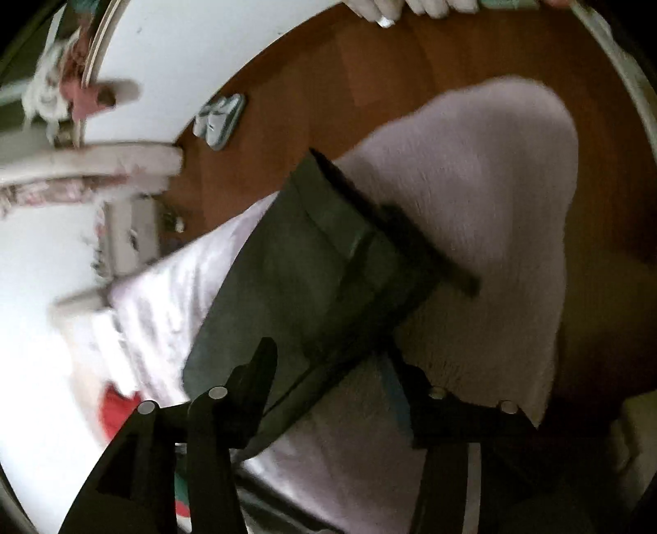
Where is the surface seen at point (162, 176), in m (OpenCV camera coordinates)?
(-0.916, -0.585, 1.135)

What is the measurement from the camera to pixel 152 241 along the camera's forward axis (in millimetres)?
1277

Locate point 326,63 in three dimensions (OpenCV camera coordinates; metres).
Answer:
(0.005, -0.596, 0.510)

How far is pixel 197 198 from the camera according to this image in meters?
1.014

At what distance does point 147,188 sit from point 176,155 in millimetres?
278

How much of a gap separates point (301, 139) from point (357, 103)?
19.0cm

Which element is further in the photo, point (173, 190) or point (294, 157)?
point (173, 190)

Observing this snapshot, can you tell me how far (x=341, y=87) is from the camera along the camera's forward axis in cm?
50.7

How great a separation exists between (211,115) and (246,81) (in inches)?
7.36

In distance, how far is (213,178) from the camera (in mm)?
914

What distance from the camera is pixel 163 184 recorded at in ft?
3.827

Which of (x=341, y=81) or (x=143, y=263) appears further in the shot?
(x=143, y=263)

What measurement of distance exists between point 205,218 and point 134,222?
2.211ft

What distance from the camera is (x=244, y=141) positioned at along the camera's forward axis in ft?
2.507

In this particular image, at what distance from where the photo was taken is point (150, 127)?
2.712 ft

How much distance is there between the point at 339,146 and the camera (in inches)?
21.80

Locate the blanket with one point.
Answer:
[472, 214]

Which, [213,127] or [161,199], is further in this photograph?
[161,199]
